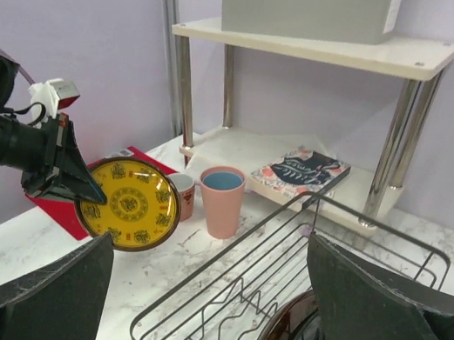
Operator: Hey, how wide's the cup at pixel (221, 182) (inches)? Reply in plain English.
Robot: Side to side, the width of the cup at pixel (221, 182) is about 2.8 in.
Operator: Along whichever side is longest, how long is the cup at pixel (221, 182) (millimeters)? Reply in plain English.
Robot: End to end, the cup at pixel (221, 182) spans about 143 mm.
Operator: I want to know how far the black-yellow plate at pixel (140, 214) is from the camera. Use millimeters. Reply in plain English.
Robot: Along the camera's viewing axis, the black-yellow plate at pixel (140, 214) is 501 mm out.
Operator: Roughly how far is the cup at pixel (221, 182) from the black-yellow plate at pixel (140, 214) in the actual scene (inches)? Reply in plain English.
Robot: The black-yellow plate at pixel (140, 214) lies at a distance from the cup at pixel (221, 182) of about 8.7 in.
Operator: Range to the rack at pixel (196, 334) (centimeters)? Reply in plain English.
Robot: Looking through the camera, the rack at pixel (196, 334) is about 51.7 cm away.
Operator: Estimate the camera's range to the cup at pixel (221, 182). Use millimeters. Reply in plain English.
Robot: The distance from the camera to the cup at pixel (221, 182) is 676 mm.
